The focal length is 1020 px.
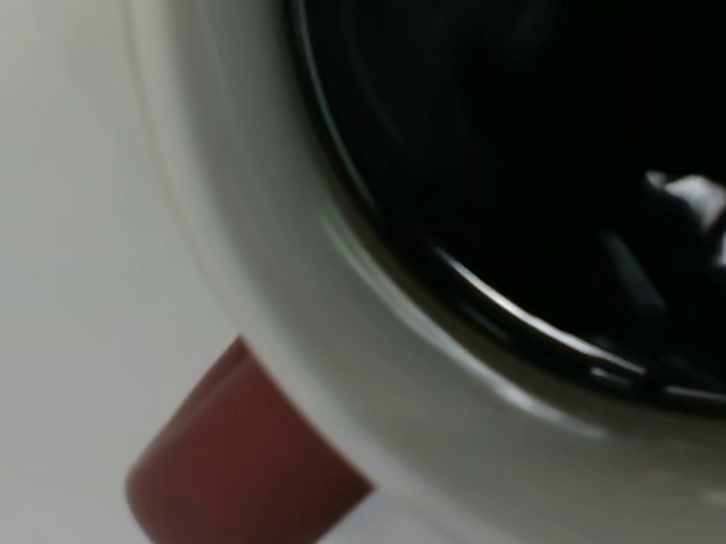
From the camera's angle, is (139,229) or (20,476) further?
(20,476)

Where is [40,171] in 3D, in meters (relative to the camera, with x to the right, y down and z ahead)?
(-0.059, -0.019, 0.186)

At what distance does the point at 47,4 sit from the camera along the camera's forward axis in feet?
0.579

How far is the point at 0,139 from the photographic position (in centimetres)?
18.6

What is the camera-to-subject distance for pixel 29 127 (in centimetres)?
18.4

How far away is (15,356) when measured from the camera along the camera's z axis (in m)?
0.199

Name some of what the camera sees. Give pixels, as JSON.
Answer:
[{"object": "coffee", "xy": [573, 72]}]

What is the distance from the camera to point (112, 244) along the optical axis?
18.7 centimetres

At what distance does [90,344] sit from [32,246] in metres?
0.022

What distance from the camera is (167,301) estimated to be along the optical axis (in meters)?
0.187

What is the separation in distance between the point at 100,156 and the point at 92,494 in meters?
0.068

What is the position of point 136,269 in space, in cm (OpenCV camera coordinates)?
(-4.2, 0.0, 18.7)

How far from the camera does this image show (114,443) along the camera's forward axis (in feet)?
0.652

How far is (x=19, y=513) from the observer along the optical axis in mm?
209
